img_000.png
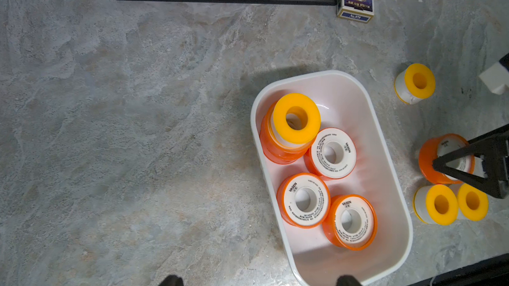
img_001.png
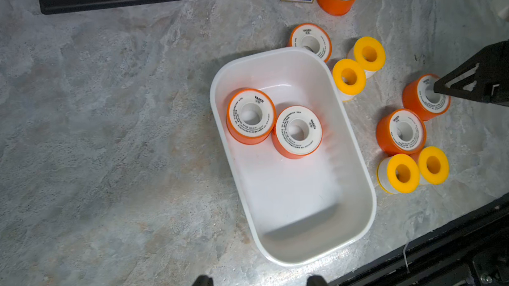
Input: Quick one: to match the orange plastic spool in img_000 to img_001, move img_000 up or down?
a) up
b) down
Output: a) up
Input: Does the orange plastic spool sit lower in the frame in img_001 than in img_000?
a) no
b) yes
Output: a) no
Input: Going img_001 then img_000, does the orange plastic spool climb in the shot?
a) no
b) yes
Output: a) no
